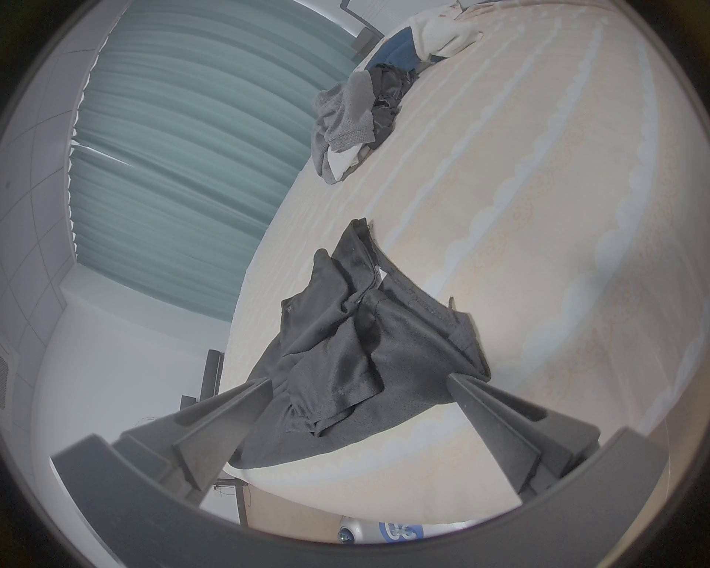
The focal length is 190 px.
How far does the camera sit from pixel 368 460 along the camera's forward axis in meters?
0.11

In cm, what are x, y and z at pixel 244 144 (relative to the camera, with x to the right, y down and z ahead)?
(-82.4, -105.8, 111.9)

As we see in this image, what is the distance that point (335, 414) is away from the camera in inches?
5.17

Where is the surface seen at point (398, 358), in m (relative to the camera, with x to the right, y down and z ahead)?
(0.031, 0.052, 0.128)

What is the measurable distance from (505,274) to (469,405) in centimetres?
7.3

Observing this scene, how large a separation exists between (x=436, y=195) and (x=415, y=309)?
0.10 metres

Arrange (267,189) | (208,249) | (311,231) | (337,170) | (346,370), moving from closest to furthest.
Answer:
1. (346,370)
2. (337,170)
3. (311,231)
4. (267,189)
5. (208,249)

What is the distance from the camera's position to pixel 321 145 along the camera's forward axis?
1.205 feet

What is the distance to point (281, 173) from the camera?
135.3cm

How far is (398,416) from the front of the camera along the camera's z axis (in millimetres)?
110

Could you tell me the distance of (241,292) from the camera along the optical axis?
1278 mm

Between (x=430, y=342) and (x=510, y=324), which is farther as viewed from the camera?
(x=430, y=342)

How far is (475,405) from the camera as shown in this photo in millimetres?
61

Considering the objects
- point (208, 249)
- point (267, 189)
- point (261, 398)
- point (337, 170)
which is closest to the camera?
point (261, 398)

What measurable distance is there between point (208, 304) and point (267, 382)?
271.6cm

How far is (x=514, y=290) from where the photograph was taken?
0.282 feet

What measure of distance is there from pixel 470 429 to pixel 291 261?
433 millimetres

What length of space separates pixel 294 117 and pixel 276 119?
0.439 feet

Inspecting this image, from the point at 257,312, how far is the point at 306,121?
1399mm

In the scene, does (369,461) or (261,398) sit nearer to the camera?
(261,398)

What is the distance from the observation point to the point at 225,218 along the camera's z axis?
1476mm

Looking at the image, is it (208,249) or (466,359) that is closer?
(466,359)

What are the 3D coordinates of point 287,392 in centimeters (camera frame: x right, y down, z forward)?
(-8.7, 13.9, 22.2)
